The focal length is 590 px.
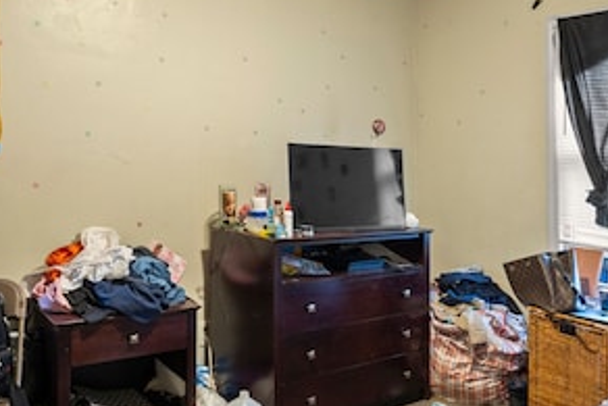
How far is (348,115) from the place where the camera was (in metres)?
3.70

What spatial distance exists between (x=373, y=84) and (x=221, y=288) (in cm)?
169

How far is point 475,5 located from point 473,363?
7.06 feet

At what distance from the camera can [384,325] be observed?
2959 millimetres

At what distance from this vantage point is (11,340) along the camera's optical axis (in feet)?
7.01

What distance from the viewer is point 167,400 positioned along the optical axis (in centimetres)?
267

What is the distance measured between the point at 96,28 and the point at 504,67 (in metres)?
2.34

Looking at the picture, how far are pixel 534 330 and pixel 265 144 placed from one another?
65.6 inches

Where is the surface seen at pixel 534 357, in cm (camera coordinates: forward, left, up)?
(287, -109, -73)

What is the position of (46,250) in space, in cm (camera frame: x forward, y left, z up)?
(260, 114, -21)

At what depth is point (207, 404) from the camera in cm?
272

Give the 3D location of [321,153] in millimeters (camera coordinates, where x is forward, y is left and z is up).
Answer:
(3161, -90, 267)

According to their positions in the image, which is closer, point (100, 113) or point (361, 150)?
point (100, 113)

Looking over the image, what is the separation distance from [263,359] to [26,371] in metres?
1.02

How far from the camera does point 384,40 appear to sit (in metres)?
3.88

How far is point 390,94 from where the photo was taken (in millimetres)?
3926

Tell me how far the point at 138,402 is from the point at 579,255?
2197mm

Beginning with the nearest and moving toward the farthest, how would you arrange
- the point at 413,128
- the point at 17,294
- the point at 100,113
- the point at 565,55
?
the point at 17,294 < the point at 100,113 < the point at 565,55 < the point at 413,128

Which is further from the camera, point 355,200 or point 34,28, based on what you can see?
point 355,200

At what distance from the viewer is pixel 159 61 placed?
114 inches

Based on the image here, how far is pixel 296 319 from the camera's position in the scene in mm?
2658

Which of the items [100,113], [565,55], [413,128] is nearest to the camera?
[100,113]
